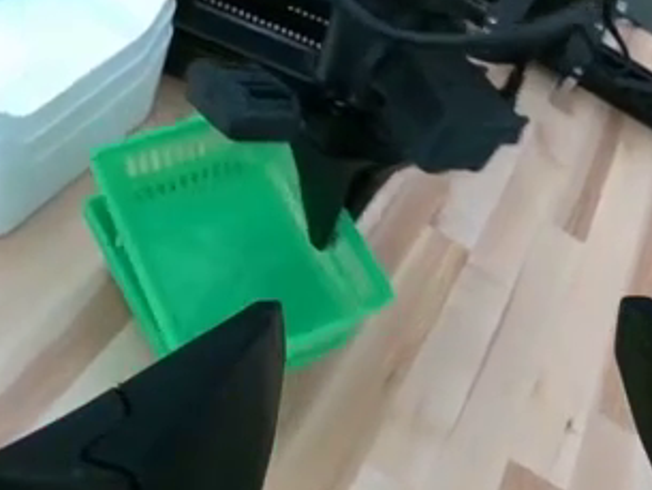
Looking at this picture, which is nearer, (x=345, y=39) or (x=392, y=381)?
(x=345, y=39)

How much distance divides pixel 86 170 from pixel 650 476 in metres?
0.47

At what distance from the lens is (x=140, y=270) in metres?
0.41

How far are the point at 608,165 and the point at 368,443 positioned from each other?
1.320 ft

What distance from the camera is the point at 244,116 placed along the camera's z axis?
11.65 inches

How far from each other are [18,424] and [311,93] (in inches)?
10.11

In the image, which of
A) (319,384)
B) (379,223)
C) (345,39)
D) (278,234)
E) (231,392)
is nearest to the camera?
(231,392)

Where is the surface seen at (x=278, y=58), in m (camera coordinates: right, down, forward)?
(-0.038, -0.155, 0.574)

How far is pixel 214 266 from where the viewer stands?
488mm

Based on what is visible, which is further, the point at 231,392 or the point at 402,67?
the point at 402,67

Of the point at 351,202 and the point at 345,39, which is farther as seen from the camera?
the point at 351,202

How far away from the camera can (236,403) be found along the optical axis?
85mm

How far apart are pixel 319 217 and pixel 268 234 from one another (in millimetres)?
129

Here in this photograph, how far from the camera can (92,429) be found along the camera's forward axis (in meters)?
0.07

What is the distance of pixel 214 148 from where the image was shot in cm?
49.3

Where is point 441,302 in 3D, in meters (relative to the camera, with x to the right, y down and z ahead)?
(0.090, 0.044, 0.532)

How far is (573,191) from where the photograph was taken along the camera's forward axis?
0.65 m

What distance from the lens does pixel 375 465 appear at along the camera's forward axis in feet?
1.47

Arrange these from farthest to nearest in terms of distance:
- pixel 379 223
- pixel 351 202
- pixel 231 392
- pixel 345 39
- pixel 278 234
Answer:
1. pixel 379 223
2. pixel 278 234
3. pixel 351 202
4. pixel 345 39
5. pixel 231 392

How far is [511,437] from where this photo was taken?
19.08 inches

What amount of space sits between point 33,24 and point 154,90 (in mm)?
96

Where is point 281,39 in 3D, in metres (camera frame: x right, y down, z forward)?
(-0.038, -0.179, 0.603)

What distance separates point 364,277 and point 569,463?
20.7 centimetres
